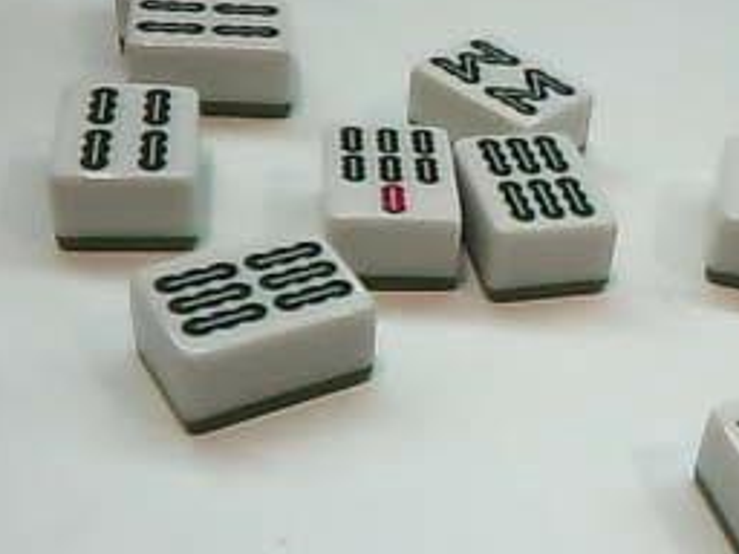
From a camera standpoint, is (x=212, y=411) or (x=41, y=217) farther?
(x=41, y=217)

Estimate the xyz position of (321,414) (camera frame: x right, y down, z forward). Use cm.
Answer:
(-1.0, 3.0, 29.5)

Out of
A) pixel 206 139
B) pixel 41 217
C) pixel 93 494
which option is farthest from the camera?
pixel 206 139

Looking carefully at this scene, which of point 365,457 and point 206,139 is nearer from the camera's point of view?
point 365,457

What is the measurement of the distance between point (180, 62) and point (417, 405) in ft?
0.45

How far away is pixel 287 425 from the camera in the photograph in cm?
29.2

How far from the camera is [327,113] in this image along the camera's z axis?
1.303ft

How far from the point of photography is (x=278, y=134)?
1.270 feet

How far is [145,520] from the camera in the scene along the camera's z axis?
270 mm

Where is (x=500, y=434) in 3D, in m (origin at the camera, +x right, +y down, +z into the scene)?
(0.029, 0.035, 0.291)

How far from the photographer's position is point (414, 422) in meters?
0.29

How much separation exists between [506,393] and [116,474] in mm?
85

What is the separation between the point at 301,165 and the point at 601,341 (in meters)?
0.10

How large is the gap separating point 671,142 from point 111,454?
7.74 inches

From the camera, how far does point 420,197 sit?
1.066 feet

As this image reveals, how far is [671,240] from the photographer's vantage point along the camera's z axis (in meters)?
0.35

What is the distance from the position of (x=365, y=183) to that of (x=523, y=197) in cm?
3.9

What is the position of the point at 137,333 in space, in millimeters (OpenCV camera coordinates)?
(-50, 12, 301)

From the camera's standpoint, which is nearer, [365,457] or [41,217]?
[365,457]

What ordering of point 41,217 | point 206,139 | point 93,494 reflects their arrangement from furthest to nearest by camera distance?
point 206,139 → point 41,217 → point 93,494

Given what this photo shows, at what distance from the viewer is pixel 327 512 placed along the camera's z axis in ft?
0.89

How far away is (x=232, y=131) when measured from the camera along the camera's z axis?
386mm
